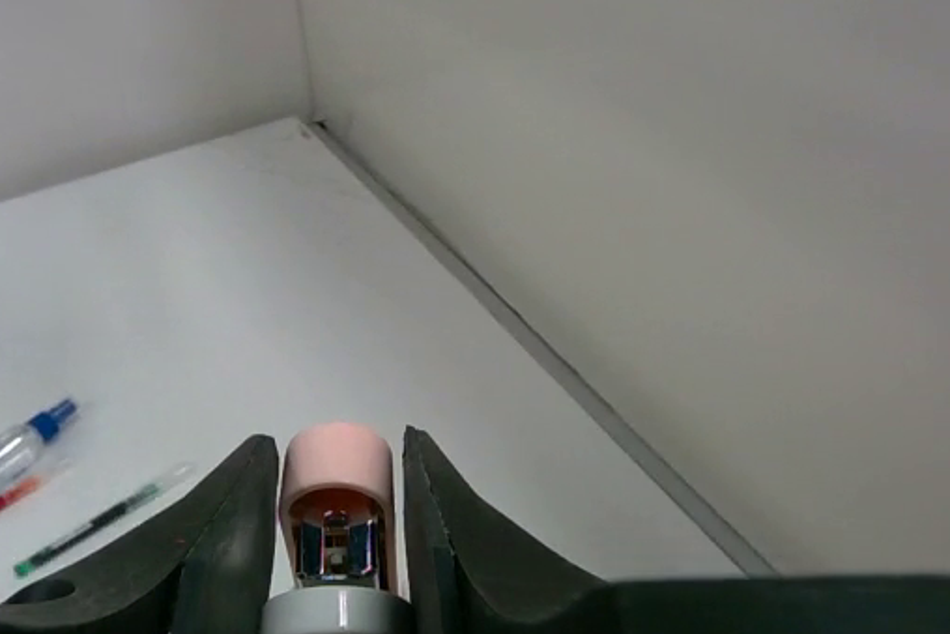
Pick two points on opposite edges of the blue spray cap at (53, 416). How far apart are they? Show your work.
Actual span ≈ 3.5 cm
Endpoints: (38, 432), (70, 400)
Apparent span = √((70 - 38)² + (432 - 400)²) = 45 px
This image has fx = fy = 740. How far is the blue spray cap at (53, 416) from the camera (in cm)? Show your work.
Depth = focal length · actual span / apparent span = 740 · 3.5 / 45 = 57.6 cm
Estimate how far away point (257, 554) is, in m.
0.109
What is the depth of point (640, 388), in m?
0.574
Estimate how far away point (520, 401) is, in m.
0.614
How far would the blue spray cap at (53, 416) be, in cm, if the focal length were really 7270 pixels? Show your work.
Depth = focal length · actual span / apparent span = 7270 · 3.5 / 45 = 565.4 cm
